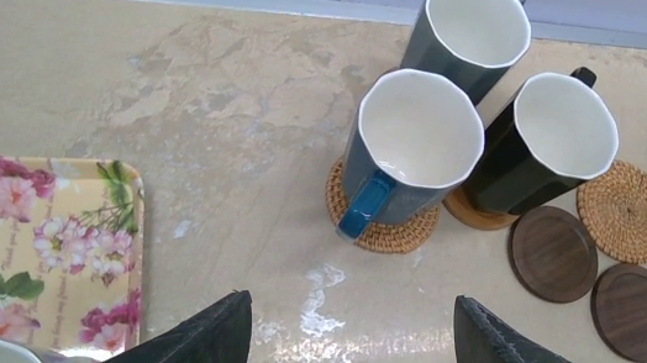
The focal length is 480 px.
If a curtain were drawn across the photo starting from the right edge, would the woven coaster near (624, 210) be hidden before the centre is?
yes
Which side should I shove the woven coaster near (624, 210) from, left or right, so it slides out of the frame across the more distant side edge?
right
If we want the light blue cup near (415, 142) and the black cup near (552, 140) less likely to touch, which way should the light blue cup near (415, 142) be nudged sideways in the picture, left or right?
left
